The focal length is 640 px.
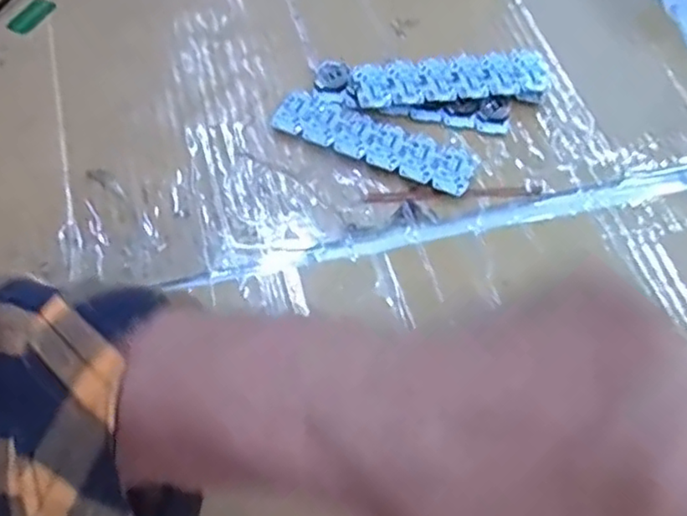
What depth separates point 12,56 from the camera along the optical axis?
0.359 meters

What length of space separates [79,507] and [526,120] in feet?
0.934

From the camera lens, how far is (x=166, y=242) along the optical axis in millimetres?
310

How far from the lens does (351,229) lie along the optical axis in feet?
1.042

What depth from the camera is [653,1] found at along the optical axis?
40.6 cm

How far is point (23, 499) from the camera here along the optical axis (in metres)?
0.186

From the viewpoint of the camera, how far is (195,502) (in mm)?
249

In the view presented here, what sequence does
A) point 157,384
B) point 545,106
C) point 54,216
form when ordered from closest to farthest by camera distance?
point 157,384
point 54,216
point 545,106

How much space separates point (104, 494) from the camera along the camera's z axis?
18.5 cm

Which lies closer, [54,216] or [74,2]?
[54,216]

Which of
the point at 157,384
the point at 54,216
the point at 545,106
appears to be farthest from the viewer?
the point at 545,106

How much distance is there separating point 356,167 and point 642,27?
21.1 centimetres

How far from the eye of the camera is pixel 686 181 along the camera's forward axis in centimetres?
34.0

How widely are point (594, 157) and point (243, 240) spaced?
0.627 feet

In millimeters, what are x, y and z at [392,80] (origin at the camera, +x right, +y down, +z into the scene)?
(26, -96, 349)

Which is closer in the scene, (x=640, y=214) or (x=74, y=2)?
(x=640, y=214)

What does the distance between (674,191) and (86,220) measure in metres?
0.301

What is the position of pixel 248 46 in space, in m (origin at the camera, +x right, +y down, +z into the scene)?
(-0.054, -0.121, 0.368)

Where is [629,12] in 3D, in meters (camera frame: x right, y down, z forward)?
(0.178, -0.153, 0.400)

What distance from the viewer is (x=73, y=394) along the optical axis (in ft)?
0.595

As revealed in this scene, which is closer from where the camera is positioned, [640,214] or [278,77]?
[640,214]

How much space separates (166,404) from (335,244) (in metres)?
0.148

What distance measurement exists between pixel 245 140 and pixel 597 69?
0.208 meters
